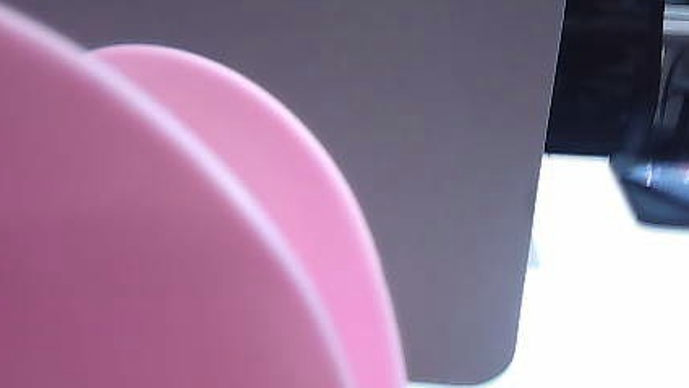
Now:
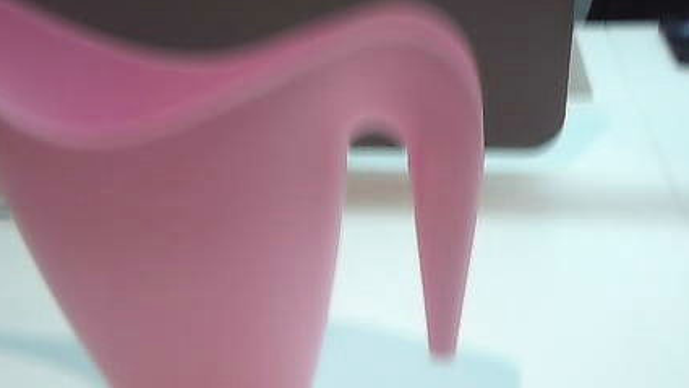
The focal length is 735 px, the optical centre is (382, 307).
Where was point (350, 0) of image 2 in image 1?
hidden
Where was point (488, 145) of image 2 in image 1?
[414, 377]
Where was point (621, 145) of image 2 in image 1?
[587, 361]
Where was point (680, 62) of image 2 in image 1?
[640, 218]
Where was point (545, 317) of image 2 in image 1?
out of view
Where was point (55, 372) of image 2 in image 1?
out of view
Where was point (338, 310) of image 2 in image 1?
out of view
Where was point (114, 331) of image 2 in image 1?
out of view
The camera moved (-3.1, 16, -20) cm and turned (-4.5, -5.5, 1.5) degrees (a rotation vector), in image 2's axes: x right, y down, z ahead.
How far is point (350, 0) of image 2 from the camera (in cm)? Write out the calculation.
In image 1: hidden, so can't triangulate
Depth ≈ 64.2 cm
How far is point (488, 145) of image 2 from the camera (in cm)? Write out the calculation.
In image 1: (414, 377)
Lens distortion: small
Corrected for the turn = (414, 377) rotated by (4.5, 5.5, -1.5) degrees = (486, 318)
Disparity in y = 318 − 145 = 173 px
Pixels from centre = 318 − 307 = 11 px
Depth = (focal length × move down − pixels from centre × move ahead) / disparity = (735 × 16 − 11 × (-20)) / 173 = (11760 − (-220)) / 173 = 11980 / 173 = 69.2 cm
